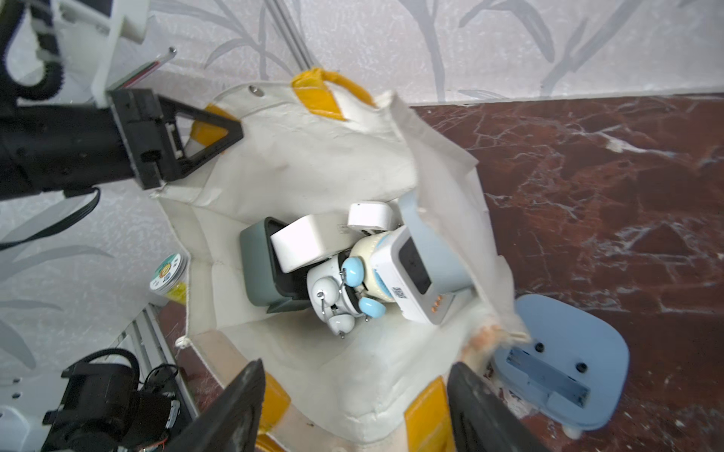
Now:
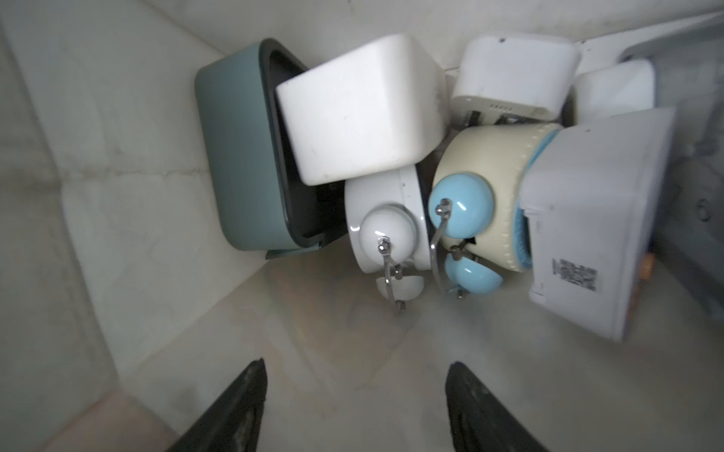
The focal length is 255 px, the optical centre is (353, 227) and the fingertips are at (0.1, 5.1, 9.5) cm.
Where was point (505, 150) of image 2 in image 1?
[368, 244]
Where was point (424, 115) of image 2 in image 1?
[325, 239]
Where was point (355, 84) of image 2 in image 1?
[298, 232]
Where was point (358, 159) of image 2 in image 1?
[301, 258]
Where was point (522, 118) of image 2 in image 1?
[376, 230]
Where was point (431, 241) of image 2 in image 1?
[345, 291]
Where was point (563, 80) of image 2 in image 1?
[385, 216]
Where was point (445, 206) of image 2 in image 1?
[345, 272]
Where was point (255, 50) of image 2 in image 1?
[262, 222]
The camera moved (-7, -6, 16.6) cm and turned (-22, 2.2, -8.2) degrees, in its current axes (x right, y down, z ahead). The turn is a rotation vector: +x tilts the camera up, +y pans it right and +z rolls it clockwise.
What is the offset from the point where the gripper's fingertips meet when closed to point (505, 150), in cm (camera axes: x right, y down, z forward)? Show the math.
In image 1: (368, 244)
Lens distortion: small
Without the rotation = (368, 244) rotated by (22, -2.2, 8.2) degrees = (363, 145)
Parallax in x = 363 − 505 = -142 px
Pixels from centre = 363 − 353 = 10 px
Depth = (focal length × move right − pixels from centre × move ahead) / parallax = (255 × (-7) − 10 × 16.6) / (-142) = (-1785 − 166) / (-142) = -1951 / (-142) = 13.7 cm
Right of the camera ≈ 8.2 cm
Down from the camera ≈ -3.9 cm
From the fingertips = (right, down, depth) − fingertips = (8.2, -3.9, 13.7) − (0.1, 5.1, 9.5) = (8.1, -9.0, 4.2) cm
Between the fingers? no
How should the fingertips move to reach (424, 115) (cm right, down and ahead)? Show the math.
In image 1: (325, 239)
Lens distortion: small
Without the rotation = (325, 239) rotated by (22, -2.2, 8.2) degrees = (319, 132)
Parallax in x = 319 − 424 = -105 px
Pixels from centre = 319 − 353 = -34 px
Depth = (focal length × move right − pixels from centre × move ahead) / parallax = (255 × (-7) − (-34) × 16.6) / (-105) = (-1785 − (-564.4)) / (-105) = -1220.6 / (-105) = 11.6 cm
Right of the camera ≈ 3.2 cm
Down from the camera ≈ -4.7 cm
From the fingertips = (right, down, depth) − fingertips = (3.2, -4.7, 11.6) − (0.1, 5.1, 9.5) = (3.1, -9.8, 2.1) cm
Between the fingers? no
